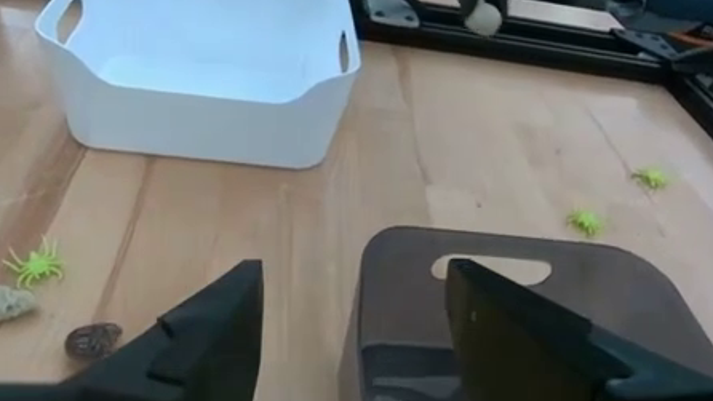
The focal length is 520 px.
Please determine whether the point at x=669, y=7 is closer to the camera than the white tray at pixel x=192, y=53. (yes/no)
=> no
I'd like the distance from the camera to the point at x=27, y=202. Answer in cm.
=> roughly 28.9 cm
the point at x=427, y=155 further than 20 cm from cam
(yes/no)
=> yes
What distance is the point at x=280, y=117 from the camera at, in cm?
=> roughly 32.5 cm
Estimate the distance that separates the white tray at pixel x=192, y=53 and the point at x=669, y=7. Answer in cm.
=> roughly 216.4 cm
